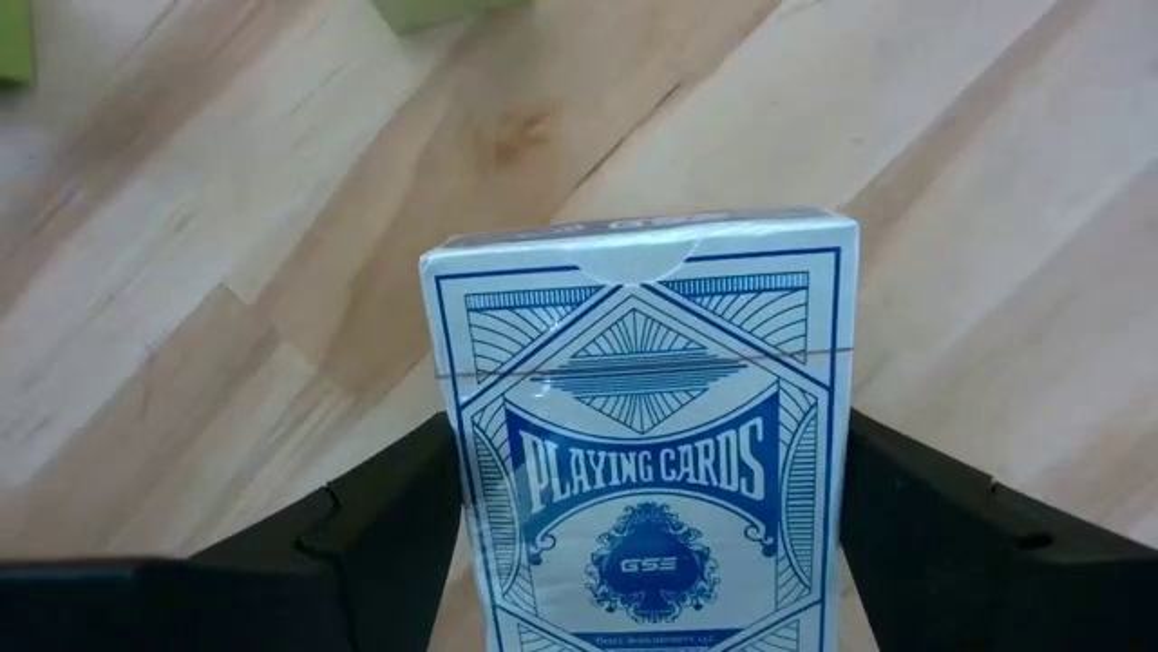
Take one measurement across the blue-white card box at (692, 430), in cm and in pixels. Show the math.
Physical span ≈ 6.0 cm
Endpoints: (456, 430), (845, 430)
Span in the image = 845 - 456 = 389 px
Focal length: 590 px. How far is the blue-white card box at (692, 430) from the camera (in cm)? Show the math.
Depth = focal length · physical span / span in the image = 590 · 6.0 / 389 = 9.1 cm
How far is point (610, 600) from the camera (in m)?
0.099
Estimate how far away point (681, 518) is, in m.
0.094
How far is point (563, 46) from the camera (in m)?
0.128
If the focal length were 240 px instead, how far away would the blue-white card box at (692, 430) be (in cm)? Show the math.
Depth = focal length · physical span / span in the image = 240 · 6.0 / 389 = 3.7 cm
